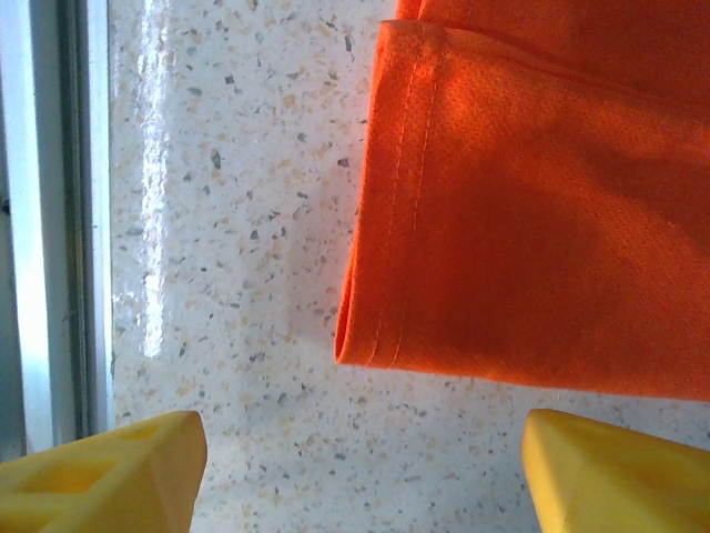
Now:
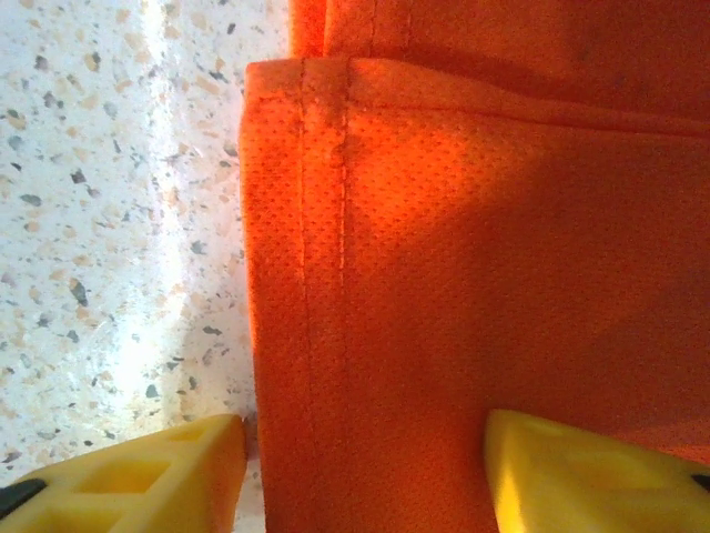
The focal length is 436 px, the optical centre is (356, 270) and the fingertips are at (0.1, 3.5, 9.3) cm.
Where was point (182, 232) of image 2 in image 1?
[293, 125]
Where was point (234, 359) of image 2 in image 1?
[314, 216]
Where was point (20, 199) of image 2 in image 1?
[187, 90]
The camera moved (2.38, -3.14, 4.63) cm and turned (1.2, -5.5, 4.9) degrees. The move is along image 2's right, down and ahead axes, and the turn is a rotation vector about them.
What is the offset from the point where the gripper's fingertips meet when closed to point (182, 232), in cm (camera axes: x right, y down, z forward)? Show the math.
In image 1: (293, 125)
Lens distortion: small
With the camera's turn undone = (293, 125) rotated by (-1.2, 5.5, -4.9) degrees = (324, 141)
Shift in x = 324 - 182 = 142 px
Pixels from centre = 324 - 356 = -32 px
Depth = (focal length × move right - pixels from centre × move ahead) / shift = (436 × 2.38 - (-32) × 4.63) / 142 = (1037.68 - (-148.16)) / 142 = 1185.84 / 142 = 8.4 cm
Right of the camera = (x - centre x) × depth / focal length = (182 - 356) × 8.4 / 436 = -3.4 cm
Down from the camera = (y - centre y) × depth / focal length = (232 - 270) × 8.4 / 436 = -0.7 cm
From the fingertips = (right, down, depth) - fingertips = (-3.4, -0.7, 8.4) - (0.1, 3.5, 9.3) = (-3.5, -4.2, -0.9) cm
Would closing now pinch that exact spot? no
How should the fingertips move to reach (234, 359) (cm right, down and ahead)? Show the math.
In image 1: (314, 216)
Lens distortion: small
With the camera's turn undone = (314, 216) rotated by (-1.2, 5.5, -4.9) degrees = (352, 227)
Shift in y = 227 - 359 = -132 px
Pixels from centre = 227 - 270 = -43 px
Depth = (focal length × move down - pixels from centre × move ahead) / shift = (436 × (-3.14) - (-43) × 4.63) / (-132) = (-1369.04 - (-199.09)) / (-132) = -1169.95 / (-132) = 8.9 cm
Right of the camera = (x - centre x) × depth / focal length = (234 - 356) × 8.9 / 436 = -2.5 cm
Down from the camera = (y - centre y) × depth / focal length = (359 - 270) × 8.9 / 436 = 1.8 cm
From the fingertips = (right, down, depth) - fingertips = (-2.5, 1.8, 8.9) - (0.1, 3.5, 9.3) = (-2.6, -1.7, -0.4) cm
Would closing now pinch that exact spot? maybe
